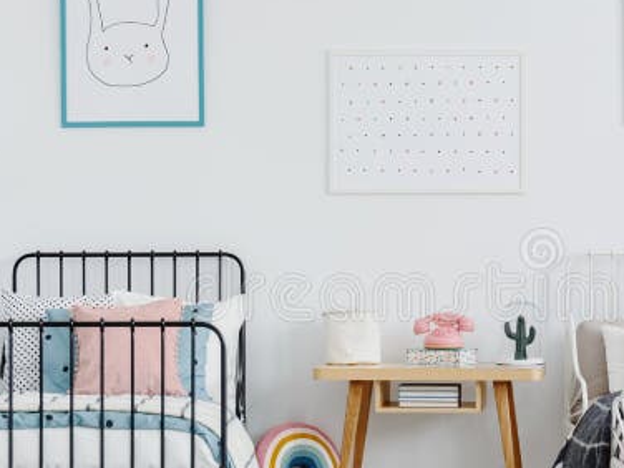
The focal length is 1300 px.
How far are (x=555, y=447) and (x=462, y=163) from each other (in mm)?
1130

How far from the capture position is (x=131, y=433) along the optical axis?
3.61 m

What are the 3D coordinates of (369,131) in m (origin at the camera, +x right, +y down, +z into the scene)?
(0.22, -0.38, 4.90)

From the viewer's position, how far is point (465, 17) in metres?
4.90

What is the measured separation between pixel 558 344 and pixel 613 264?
37cm

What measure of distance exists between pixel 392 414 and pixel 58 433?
1.56 metres

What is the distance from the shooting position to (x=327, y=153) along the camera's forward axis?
4.92 metres

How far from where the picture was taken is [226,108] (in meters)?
4.97

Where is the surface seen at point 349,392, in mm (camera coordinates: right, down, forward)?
(132, 563, 4619)

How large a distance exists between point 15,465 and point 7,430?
10 centimetres

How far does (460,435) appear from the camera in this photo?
488cm

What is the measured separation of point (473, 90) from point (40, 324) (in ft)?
6.39

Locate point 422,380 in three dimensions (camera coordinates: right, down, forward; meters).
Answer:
(0.39, 0.52, 4.55)

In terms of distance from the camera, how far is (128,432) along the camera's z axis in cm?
366

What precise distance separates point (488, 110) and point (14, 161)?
179 cm

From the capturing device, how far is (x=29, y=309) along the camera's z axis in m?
4.57

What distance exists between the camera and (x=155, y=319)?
4.34 meters

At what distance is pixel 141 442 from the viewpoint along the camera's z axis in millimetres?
3648
